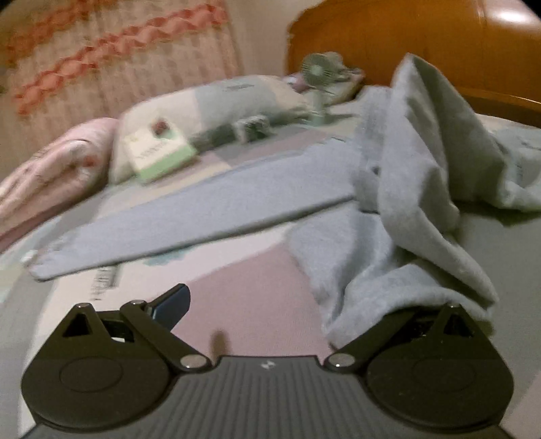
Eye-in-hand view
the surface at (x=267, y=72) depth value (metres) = 2.080
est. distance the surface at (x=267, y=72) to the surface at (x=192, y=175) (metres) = 2.091
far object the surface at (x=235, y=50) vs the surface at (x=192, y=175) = surface at (x=235, y=50)
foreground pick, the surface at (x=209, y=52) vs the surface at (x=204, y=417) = surface at (x=204, y=417)
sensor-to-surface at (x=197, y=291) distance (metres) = 0.209
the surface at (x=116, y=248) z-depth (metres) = 0.312
